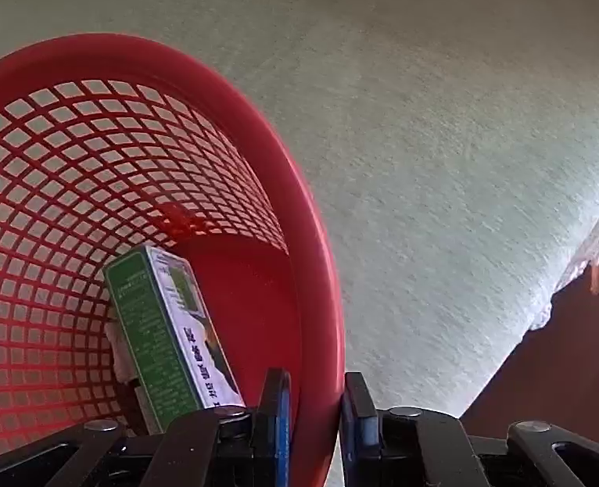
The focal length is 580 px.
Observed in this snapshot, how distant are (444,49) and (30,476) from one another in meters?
0.382

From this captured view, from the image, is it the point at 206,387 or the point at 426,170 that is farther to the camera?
the point at 426,170

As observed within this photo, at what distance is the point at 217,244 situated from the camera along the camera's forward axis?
12.91 inches

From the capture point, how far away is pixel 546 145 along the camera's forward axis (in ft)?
1.206

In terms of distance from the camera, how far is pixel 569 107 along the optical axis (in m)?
0.374

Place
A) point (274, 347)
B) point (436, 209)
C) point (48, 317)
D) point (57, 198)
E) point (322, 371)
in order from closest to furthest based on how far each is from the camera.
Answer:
point (322, 371), point (57, 198), point (48, 317), point (274, 347), point (436, 209)

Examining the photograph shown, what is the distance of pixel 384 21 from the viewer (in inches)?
15.68

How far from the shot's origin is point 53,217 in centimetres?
24.4

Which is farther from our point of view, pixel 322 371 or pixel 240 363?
pixel 240 363

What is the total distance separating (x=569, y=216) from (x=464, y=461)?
32.9 centimetres

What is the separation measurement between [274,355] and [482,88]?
0.227 m

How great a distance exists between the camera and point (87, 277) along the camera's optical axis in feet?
0.898

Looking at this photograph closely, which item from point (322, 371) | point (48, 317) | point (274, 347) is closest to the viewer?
point (322, 371)

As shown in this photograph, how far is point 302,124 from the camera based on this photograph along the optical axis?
15.05 inches

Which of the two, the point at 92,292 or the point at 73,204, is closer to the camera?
the point at 73,204

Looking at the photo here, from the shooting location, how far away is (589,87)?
0.378 metres

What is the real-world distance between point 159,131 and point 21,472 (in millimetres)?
148

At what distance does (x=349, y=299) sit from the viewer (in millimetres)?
354

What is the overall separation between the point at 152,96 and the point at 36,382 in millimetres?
153

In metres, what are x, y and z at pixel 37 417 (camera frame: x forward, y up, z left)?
(0.241, -0.080, 0.120)

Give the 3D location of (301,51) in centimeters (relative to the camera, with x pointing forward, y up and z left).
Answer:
(39.7, 13.5, -0.1)

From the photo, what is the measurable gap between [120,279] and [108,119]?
0.322 feet

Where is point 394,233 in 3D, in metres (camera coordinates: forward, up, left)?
(0.360, 0.006, -0.059)
